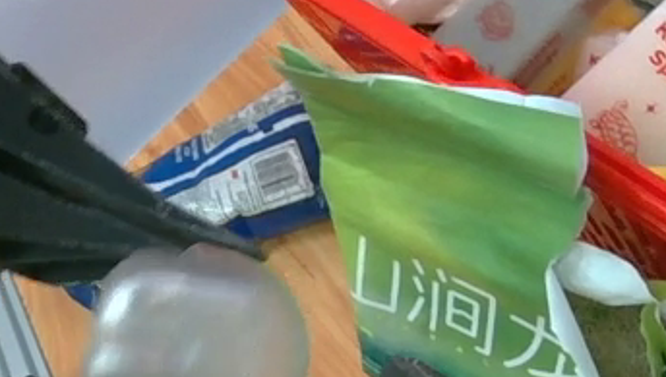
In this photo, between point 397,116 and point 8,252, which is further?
point 397,116

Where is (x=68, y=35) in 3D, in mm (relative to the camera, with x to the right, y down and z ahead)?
(-260, -152, 805)

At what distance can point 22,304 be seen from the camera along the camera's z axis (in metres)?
0.81

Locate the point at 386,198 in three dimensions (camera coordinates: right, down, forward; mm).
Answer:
(22, 5, 390)

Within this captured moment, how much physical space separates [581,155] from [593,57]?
0.25 metres

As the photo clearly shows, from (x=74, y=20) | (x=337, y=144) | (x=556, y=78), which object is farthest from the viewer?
(x=74, y=20)

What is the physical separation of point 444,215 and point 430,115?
0.06m

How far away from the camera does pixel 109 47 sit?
83.4 cm

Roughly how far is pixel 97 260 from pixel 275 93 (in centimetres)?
50.9

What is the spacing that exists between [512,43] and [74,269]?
34.4 centimetres

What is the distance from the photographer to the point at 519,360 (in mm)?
386

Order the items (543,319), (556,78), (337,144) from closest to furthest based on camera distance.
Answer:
(543,319) → (337,144) → (556,78)

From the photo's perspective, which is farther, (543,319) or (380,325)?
(380,325)

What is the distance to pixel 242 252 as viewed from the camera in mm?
254

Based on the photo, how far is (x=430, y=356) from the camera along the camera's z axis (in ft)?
1.39

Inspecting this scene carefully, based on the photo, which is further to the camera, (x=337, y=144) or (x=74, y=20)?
(x=74, y=20)

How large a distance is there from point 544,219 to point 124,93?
0.62 meters

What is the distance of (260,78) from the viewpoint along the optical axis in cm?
82.7

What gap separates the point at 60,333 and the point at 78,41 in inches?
11.46

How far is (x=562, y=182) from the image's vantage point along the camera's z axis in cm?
31.4

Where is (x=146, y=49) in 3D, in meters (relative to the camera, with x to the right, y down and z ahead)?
(-0.194, -0.144, 0.857)

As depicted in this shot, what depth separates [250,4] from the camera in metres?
0.89

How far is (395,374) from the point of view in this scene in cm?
13.8
